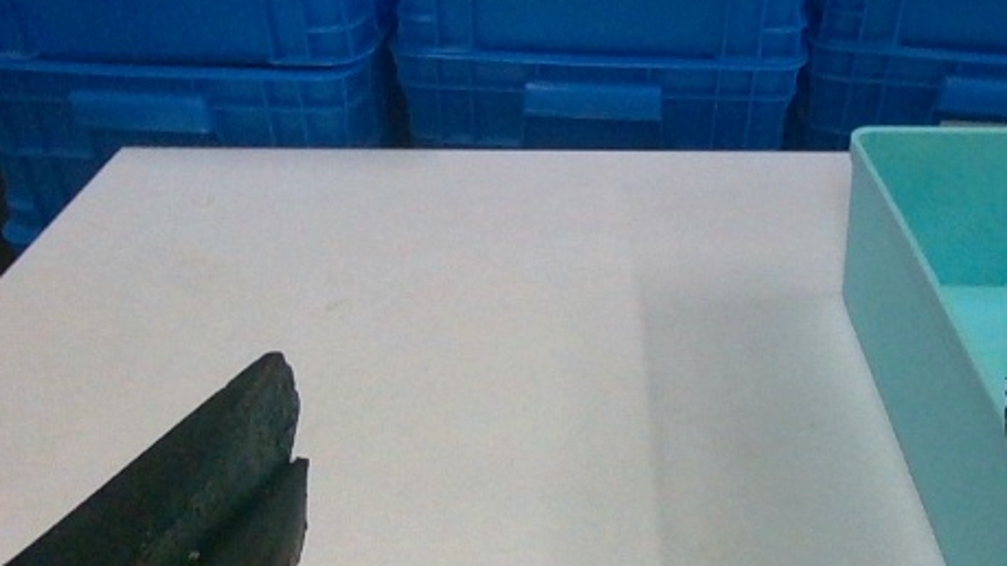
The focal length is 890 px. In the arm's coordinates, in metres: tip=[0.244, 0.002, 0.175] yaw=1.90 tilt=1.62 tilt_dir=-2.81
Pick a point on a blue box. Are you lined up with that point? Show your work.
Blue box: at (920, 341)
Going straight down, the gripper lands: below the picture
Offset right in the picture ≈ 0.127 m
Offset up in the picture ≈ 0.207 m
Picture right, in the arm's axes = (cos(yaw), sin(yaw)) = (cos(1.90), sin(1.90)) = (-0.323, 0.946)
Picture up, in the arm's axes = (-sin(yaw), cos(yaw)) = (-0.946, -0.323)
Move = offset right · picture right + offset up · picture up = 0.127 · (-0.323, 0.946) + 0.207 · (-0.946, -0.323) = (-0.237, 0.053) m
New position = tip + move = (0.244, 0.002) + (-0.237, 0.053) = (0.007, 0.055) m
Length of the move = √((-0.237)² + 0.053²) = 0.243 m
Lined up (within 0.02 m)? 0.243 ≥ 0.02, so no
